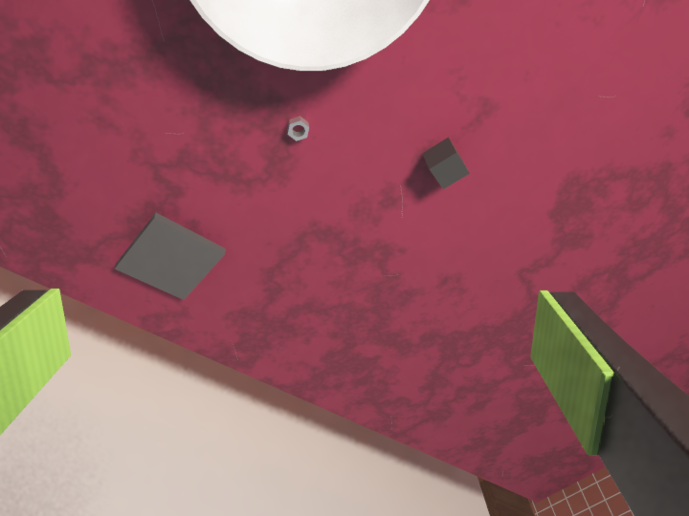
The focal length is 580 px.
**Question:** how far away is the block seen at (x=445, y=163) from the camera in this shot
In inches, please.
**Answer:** 19 inches

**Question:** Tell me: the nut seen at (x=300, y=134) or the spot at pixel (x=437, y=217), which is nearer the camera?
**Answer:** the nut seen at (x=300, y=134)

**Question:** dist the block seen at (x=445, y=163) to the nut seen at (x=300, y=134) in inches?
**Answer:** 5 inches

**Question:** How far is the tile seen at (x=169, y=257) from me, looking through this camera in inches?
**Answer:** 21 inches

